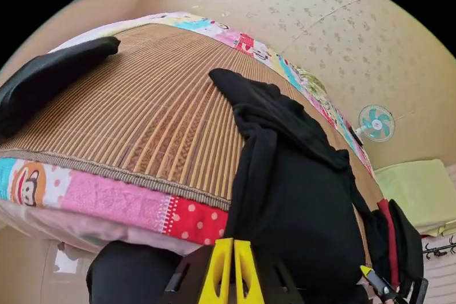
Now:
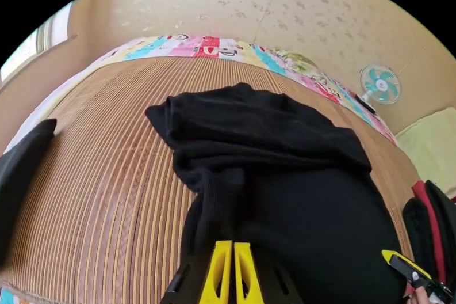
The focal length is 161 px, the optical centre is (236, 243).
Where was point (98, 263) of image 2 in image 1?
[151, 141]
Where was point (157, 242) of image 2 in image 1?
[209, 146]
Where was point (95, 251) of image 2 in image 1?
[150, 133]
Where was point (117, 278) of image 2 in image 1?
[169, 156]
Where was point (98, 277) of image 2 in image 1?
[148, 150]
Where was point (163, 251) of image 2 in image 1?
[213, 153]
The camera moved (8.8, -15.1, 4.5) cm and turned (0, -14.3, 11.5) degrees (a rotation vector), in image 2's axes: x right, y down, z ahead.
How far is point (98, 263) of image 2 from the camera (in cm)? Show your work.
Match in image 1: (151, 141)
Lens distortion: too large to triangulate
Estimated depth ≈ 17.0 cm
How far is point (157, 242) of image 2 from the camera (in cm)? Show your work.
Match in image 1: (209, 146)
Lens distortion: too large to triangulate
Estimated depth ≈ 19.8 cm
